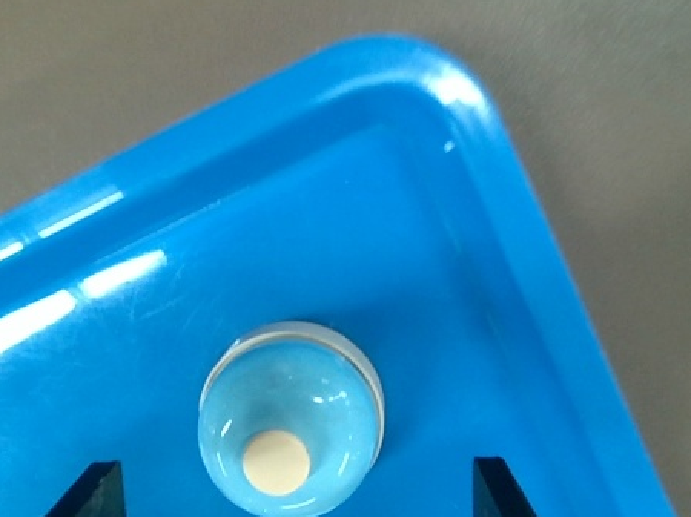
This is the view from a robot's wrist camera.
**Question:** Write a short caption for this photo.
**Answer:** A small round bowl-like object sits on a shiny tray.

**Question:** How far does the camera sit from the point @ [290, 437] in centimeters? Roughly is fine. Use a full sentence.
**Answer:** The point @ [290, 437] sits 17 cm from the camera.

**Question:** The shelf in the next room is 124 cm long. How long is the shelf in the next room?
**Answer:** The shelf in the next room is 124 cm long.

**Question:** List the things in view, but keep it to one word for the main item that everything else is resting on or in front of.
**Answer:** Tray

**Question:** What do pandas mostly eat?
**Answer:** Pandas mostly eat bamboo.

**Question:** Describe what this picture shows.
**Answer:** Seen from above, a glossy blue tray with a rounded corner rests on a grey-brown surface and holds a round light blue object with a pale rim and a cream disc, while two dark gripper tips show at the bottom edge.

